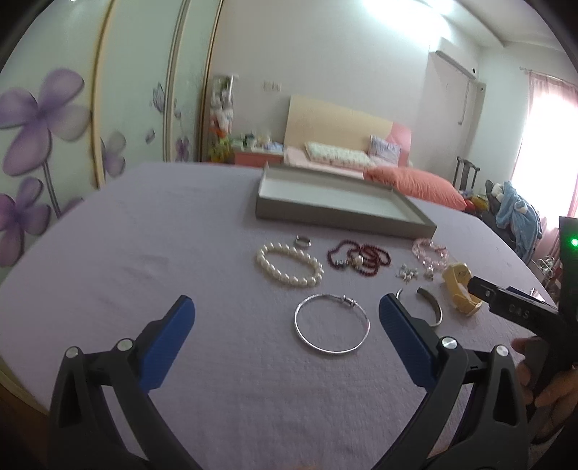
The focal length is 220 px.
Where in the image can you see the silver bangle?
(331, 324)

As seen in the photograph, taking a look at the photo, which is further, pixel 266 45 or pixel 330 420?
pixel 266 45

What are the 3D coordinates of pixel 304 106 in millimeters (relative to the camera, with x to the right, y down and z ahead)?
(162, -1307, 1967)

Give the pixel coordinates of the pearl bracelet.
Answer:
(289, 265)

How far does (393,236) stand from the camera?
13.87 inches

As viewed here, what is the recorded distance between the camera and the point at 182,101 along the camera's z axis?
4.489ft

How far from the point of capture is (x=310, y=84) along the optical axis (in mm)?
1897

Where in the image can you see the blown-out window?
[549,145]

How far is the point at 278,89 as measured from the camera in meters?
1.905

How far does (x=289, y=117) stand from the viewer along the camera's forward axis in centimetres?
201.7

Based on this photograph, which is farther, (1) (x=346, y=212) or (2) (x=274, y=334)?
(1) (x=346, y=212)

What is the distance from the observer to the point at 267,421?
10.8cm

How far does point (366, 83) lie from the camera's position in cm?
189.5

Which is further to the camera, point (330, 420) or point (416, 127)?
point (416, 127)

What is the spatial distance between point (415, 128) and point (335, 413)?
2948mm

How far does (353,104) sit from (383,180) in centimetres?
119.2

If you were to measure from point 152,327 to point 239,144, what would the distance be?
2149 millimetres

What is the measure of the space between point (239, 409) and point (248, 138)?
2.197 meters

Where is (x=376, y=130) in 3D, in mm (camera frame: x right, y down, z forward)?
(984, -1172, 2125)

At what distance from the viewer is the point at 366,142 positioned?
7.186ft
